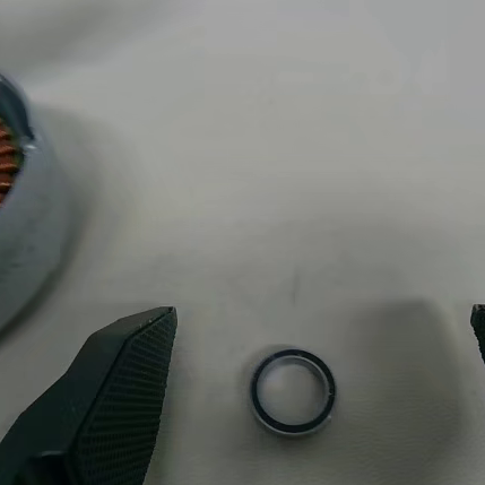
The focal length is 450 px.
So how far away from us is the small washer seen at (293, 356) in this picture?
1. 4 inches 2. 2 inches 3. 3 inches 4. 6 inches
1.

